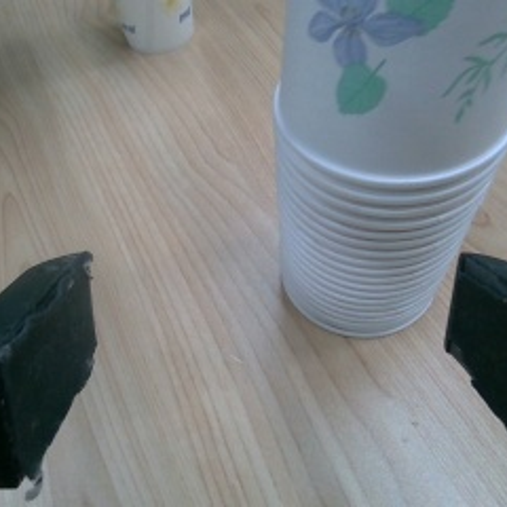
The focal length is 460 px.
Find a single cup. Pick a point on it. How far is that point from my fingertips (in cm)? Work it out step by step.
Where the fingertips would meet: at (269, 279), depth ≈ 11.2 cm
Single cup: at (153, 22), depth ≈ 32.2 cm
Ahead = object depth − fingertip depth = 32.2 − 11.2 = 21.0 cm
Right of the fingertips ≈ -6.5 cm
Down from the fingertips ≈ -16.9 cm
Total distance = √(ahead² + right² + down²) = √(21.0² + (-6.5)² + (-16.9)²) = 27.7 cm
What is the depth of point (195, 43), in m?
0.35
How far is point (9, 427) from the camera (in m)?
0.07
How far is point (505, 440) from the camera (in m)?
0.17
